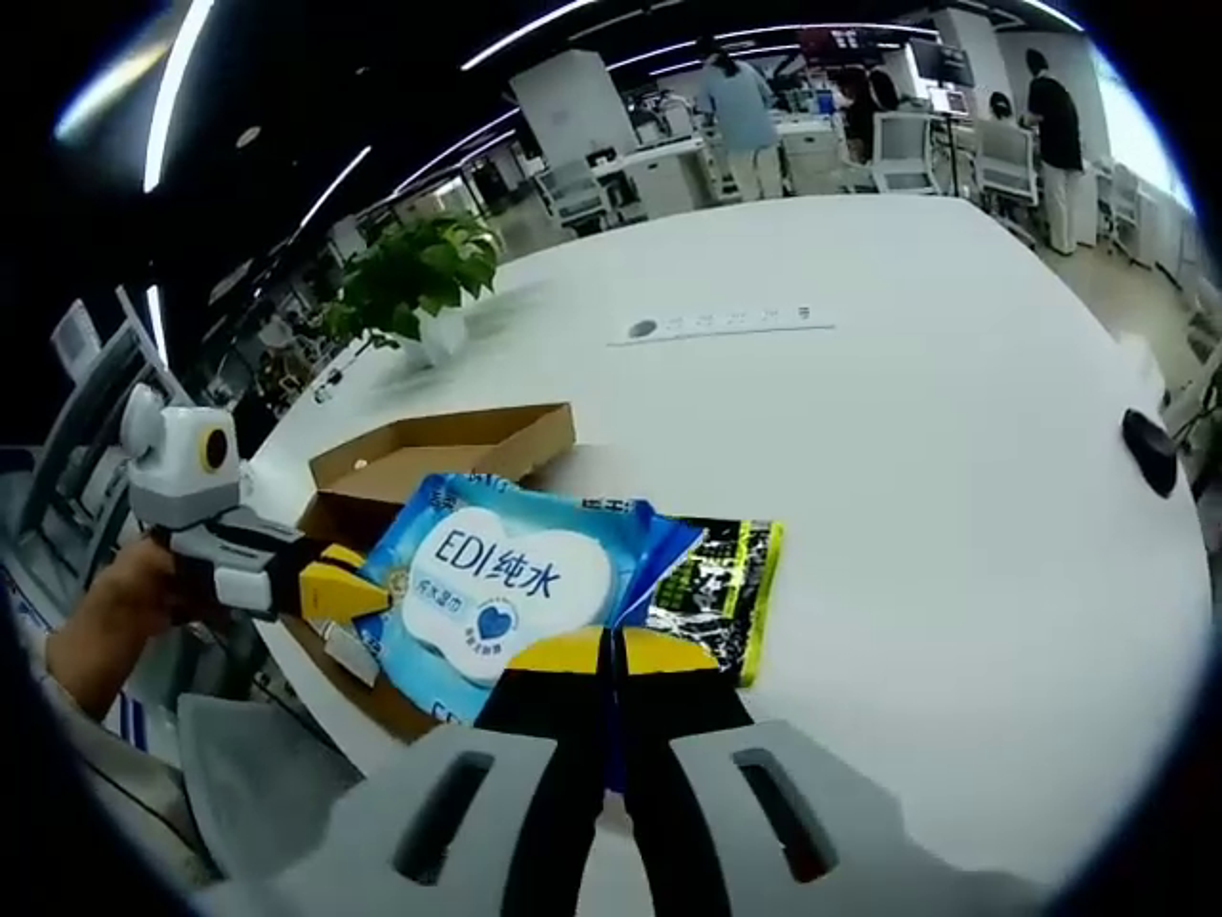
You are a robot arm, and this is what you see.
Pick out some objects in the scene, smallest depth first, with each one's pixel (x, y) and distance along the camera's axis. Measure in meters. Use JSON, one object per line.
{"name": "brown cardboard box", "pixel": [363, 482], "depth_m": 0.382}
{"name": "white power strip", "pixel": [793, 318], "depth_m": 0.424}
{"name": "green potted plant", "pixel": [413, 281], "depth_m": 0.611}
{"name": "white cabinet", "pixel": [812, 157], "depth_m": 1.883}
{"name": "white cabinet", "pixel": [669, 184], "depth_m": 2.546}
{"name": "gray office chair", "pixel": [571, 193], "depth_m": 2.848}

